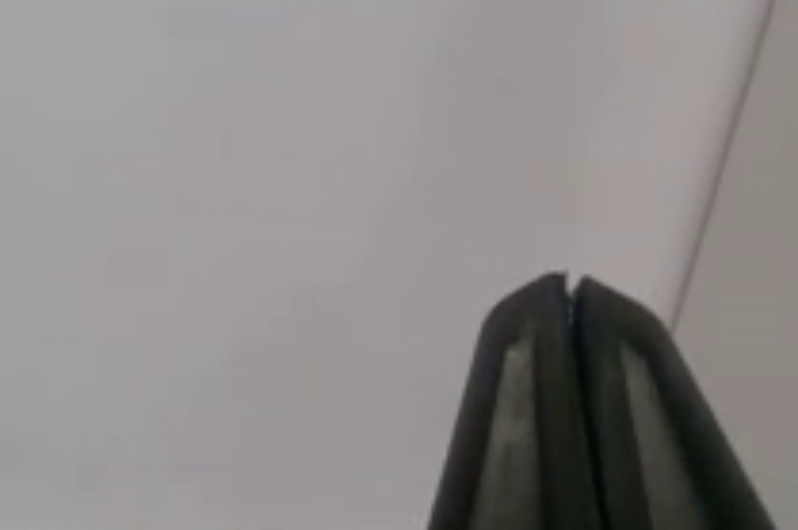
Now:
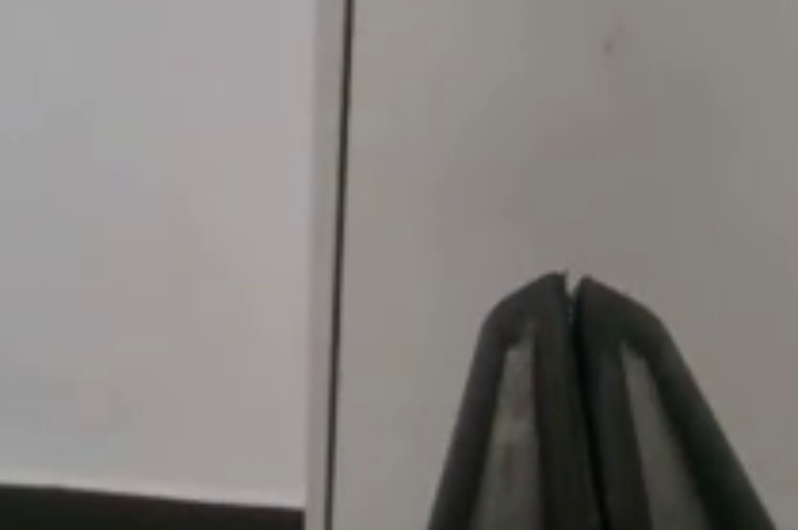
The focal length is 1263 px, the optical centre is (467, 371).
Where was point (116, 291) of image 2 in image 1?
[413, 377]
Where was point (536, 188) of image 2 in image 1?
out of view
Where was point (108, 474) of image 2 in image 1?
out of view
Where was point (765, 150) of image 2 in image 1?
out of view
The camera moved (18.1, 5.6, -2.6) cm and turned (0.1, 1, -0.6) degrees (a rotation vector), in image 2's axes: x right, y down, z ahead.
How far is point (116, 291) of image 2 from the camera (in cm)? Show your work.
In image 1: (413, 377)
Lens distortion: small
Without the rotation = (413, 377) rotated by (-0.1, -1, 0.6) degrees = (391, 379)
Disparity in x = 391 - 116 = 275 px
Pixels from centre = 391 - 467 = -76 px
Depth = (focal length · move right - pixels from centre · move ahead) / disparity = (1263 · 18.1 - (-76) · (-2.6)) / 275 = (22860.3 - 197.6) / 275 = 22662.7 / 275 = 82.4 cm
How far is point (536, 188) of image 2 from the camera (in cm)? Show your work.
In image 1: out of view, so can't triangulate
Depth ≈ 40.9 cm
